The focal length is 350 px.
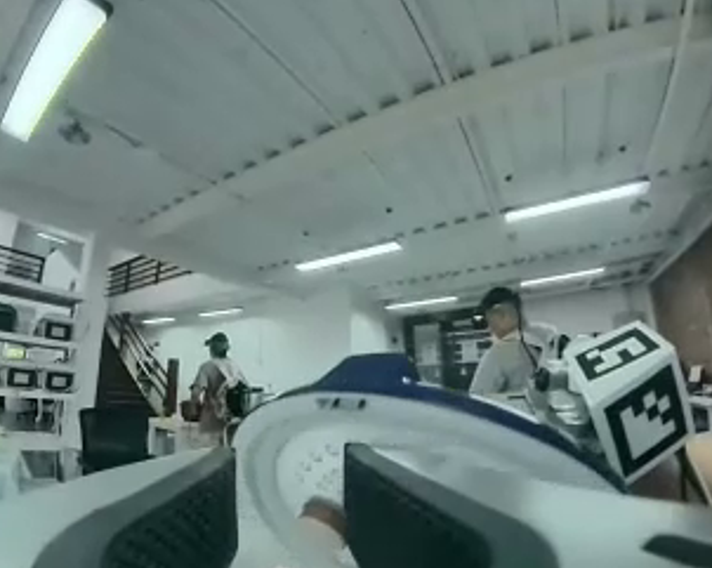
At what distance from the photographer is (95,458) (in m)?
1.725

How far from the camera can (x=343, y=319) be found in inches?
197.34

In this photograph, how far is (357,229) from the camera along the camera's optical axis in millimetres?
3909

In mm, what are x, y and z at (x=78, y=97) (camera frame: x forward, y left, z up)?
(1633, 1674, 1181)

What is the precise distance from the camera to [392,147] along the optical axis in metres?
2.563

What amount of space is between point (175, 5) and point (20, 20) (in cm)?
73.6

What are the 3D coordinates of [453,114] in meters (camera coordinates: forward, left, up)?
(2.023, -0.609, 1.007)

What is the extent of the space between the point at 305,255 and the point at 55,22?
3.724 m

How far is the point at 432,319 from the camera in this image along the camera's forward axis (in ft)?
19.301

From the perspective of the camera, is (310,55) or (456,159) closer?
(310,55)

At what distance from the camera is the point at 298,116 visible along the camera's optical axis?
2178mm

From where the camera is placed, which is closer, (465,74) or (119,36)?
(119,36)

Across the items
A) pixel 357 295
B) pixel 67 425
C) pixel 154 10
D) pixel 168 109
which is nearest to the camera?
pixel 154 10

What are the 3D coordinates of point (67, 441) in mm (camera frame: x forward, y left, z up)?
(2233, 2361, -1370)

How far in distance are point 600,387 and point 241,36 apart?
2006mm

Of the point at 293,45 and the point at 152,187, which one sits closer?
the point at 293,45

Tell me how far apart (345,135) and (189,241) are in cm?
246.9

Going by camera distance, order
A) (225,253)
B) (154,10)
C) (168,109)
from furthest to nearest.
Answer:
1. (225,253)
2. (168,109)
3. (154,10)

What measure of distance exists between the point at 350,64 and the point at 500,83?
0.869 m

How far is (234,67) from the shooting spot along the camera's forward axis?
1.711 metres

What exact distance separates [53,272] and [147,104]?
20.774 feet

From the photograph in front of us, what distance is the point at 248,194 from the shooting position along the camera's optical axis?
272.2cm

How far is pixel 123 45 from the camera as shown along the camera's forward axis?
1.399 m
